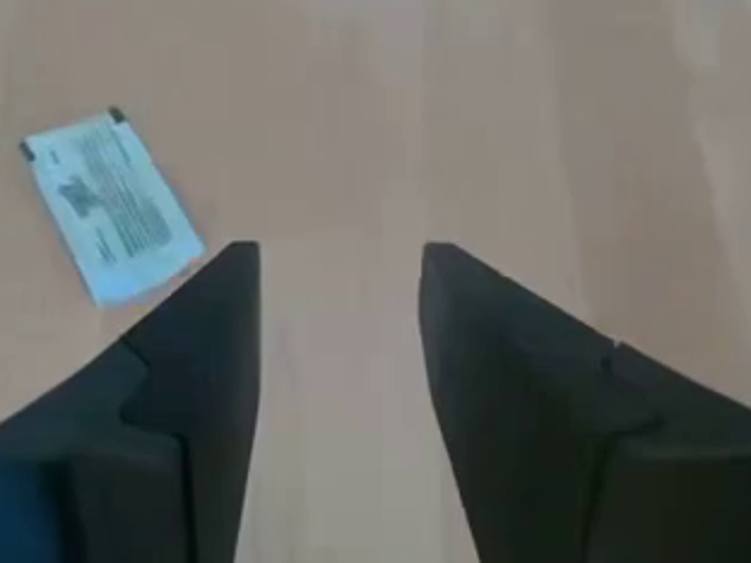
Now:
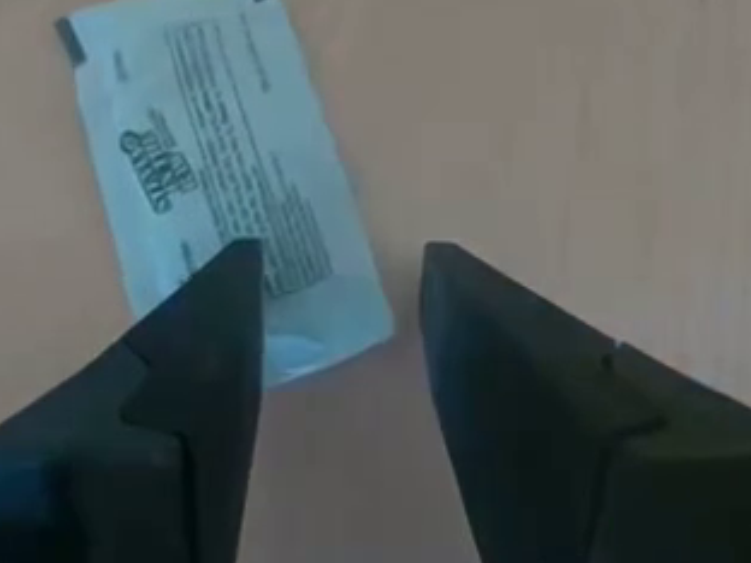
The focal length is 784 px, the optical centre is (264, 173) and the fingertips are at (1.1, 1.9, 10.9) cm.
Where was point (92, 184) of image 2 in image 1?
[47, 213]
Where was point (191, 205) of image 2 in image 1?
[99, 215]
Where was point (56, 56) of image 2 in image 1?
[20, 159]
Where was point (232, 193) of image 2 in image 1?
[120, 209]
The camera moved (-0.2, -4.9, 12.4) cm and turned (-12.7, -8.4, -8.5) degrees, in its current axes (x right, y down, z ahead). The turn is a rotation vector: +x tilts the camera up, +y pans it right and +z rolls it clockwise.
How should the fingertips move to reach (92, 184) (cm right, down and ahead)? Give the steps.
Same point in image 1: (47, 213)
Lens distortion: small
With the camera's turn undone = (47, 213) rotated by (12.7, 8.4, 8.5) degrees = (174, 16)
Parallax in y = 16 - 184 = -168 px
Pixels from centre = 16 - 173 = -157 px
Depth = (focal length × move down - pixels from centre × move ahead) / parallax = (784 × (-4.9) - (-157) × 12.4) / (-168) = (-3841.6 - (-1946.8)) / (-168) = -1894.8 / (-168) = 11.3 cm
Right of the camera = (x - centre x) × depth / focal length = (92 - 264) × 11.3 / 784 = -2.5 cm
Down from the camera = (y - centre y) × depth / focal length = (184 - 173) × 11.3 / 784 = 0.2 cm
From the fingertips = (right, down, depth) - fingertips = (-2.5, 0.2, 11.3) - (1.1, 1.9, 10.9) = (-3.6, -1.7, 0.4) cm
Would closing now pinch that exact spot? maybe
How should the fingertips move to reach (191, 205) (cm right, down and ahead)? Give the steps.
Same point in image 1: (99, 215)
Lens distortion: small
With the camera's turn undone = (99, 215) rotated by (12.7, 8.4, 8.5) degrees = (223, 25)
Parallax in y = 25 - 205 = -180 px
Pixels from centre = 25 - 173 = -148 px
Depth = (focal length × move down - pixels from centre × move ahead) / parallax = (784 × (-4.9) - (-148) × 12.4) / (-180) = (-3841.6 - (-1835.2)) / (-180) = -2006.4 / (-180) = 11.1 cm
Right of the camera = (x - centre x) × depth / focal length = (191 - 264) × 11.1 / 784 = -1.0 cm
Down from the camera = (y - centre y) × depth / focal length = (205 - 173) × 11.1 / 784 = 0.5 cm
From the fingertips = (right, down, depth) - fingertips = (-1.0, 0.5, 11.1) - (1.1, 1.9, 10.9) = (-2.1, -1.4, 0.2) cm
Would closing now pinch that exact spot? maybe
